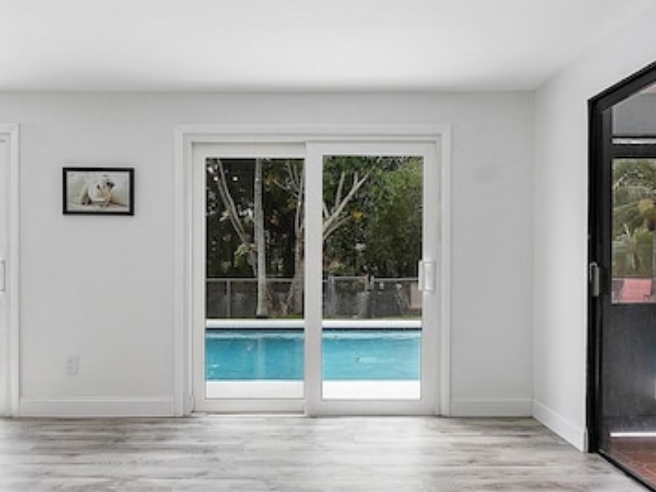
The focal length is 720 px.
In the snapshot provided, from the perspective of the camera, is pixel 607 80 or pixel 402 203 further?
pixel 402 203

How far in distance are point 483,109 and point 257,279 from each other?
2.03 metres

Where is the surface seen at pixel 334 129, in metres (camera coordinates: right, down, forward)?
(0.04, -0.82, 5.14)

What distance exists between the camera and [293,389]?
5.28 m

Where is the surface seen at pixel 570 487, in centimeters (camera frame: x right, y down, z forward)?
(119, 119, 354)

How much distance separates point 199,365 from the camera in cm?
523

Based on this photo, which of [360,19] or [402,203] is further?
[402,203]

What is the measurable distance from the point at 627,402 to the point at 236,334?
2.68 metres

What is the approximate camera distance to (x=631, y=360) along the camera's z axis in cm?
375

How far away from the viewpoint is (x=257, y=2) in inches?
133

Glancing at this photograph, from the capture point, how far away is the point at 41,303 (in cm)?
506

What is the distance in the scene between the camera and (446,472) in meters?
3.77

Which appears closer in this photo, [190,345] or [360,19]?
[360,19]

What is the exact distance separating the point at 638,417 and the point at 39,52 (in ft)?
12.6

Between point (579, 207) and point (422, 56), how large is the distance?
1287 mm

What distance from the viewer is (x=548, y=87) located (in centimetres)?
489

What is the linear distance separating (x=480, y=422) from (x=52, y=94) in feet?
12.4

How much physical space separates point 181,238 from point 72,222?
2.56ft

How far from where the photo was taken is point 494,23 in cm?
370

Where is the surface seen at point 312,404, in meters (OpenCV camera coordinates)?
(-0.11, 1.14, 5.12)

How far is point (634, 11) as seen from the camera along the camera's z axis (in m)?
3.59
